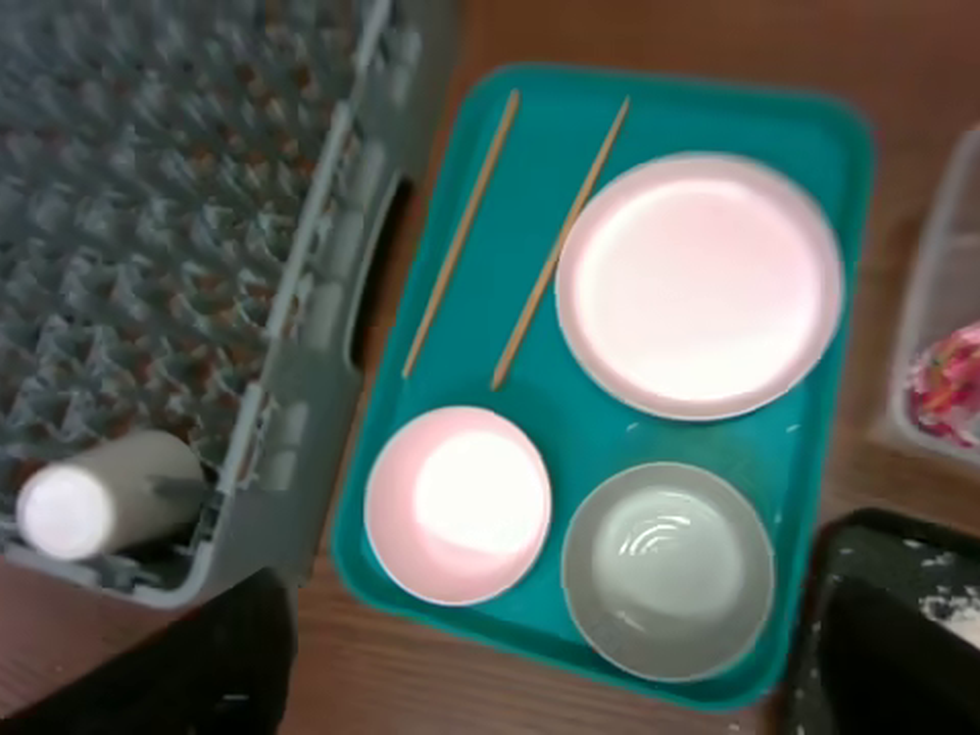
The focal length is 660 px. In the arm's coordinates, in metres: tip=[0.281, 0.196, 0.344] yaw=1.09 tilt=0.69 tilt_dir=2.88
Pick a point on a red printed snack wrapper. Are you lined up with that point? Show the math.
Red printed snack wrapper: pixel (964, 376)
Spot straight below the gripper: (647, 547)
Error right in the image: about 0.196 m
Error up in the image: about 0.104 m
Image right, in the arm's axes = (cos(yaw), sin(yaw)) = (cos(1.09), sin(1.09)) = (0.462, 0.887)
Image up, in the arm's axes = (-sin(yaw), cos(yaw)) = (-0.887, 0.462)
Move = error right * image right + error up * image up = 0.196 * (0.462, 0.887) + 0.104 * (-0.887, 0.462) = (-0.002, 0.222) m
New position = tip + move = (0.281, 0.196) + (-0.002, 0.222) = (0.279, 0.418) m
Distance to move = sqrt((-0.002)^2 + 0.222^2) = 0.222 m
Lined up (within 0.02 m)? 0.222 >= 0.02, so no
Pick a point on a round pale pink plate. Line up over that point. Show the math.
Round pale pink plate: pixel (697, 276)
Spot straight below the gripper: (647, 547)
Error right in the image: about 0.038 m
Error up in the image: about 0.182 m
Image right, in the arm's axes = (cos(yaw), sin(yaw)) = (cos(1.09), sin(1.09)) = (0.462, 0.887)
Image up, in the arm's axes = (-sin(yaw), cos(yaw)) = (-0.887, 0.462)
Move = error right * image right + error up * image up = 0.038 * (0.462, 0.887) + 0.182 * (-0.887, 0.462) = (-0.144, 0.118) m
New position = tip + move = (0.281, 0.196) + (-0.144, 0.118) = (0.137, 0.314) m
Distance to move = sqrt((-0.144)^2 + 0.118^2) = 0.186 m
Lined up before moving (within 0.02 m)? 0.186 >= 0.02, so no
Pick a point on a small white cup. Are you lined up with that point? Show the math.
Small white cup: pixel (94, 509)
Spot straight below the gripper: (647, 547)
Error right in the image: about -0.316 m
Error up in the image: about 0.019 m
Image right, in the arm's axes = (cos(yaw), sin(yaw)) = (cos(1.09), sin(1.09)) = (0.462, 0.887)
Image up, in the arm's axes = (-sin(yaw), cos(yaw)) = (-0.887, 0.462)
Move = error right * image right + error up * image up = -0.316 * (0.462, 0.887) + 0.019 * (-0.887, 0.462) = (-0.163, -0.272) m
New position = tip + move = (0.281, 0.196) + (-0.163, -0.272) = (0.118, -0.076) m
Distance to move = sqrt((-0.163)^2 + (-0.272)^2) = 0.317 m
Lined up (within 0.02 m)? 0.317 >= 0.02, so no
